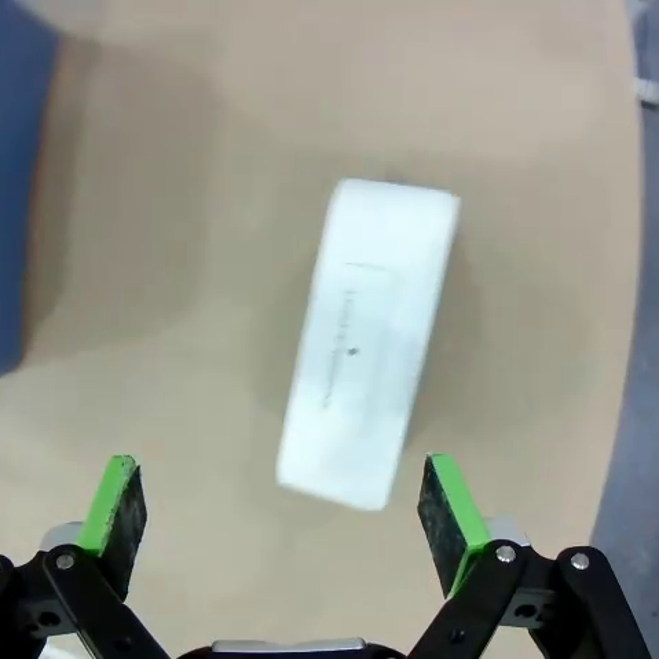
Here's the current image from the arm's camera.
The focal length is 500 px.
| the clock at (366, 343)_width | 0.046 m. |
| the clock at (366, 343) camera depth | 0.183 m. |
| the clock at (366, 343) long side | 0.126 m. |
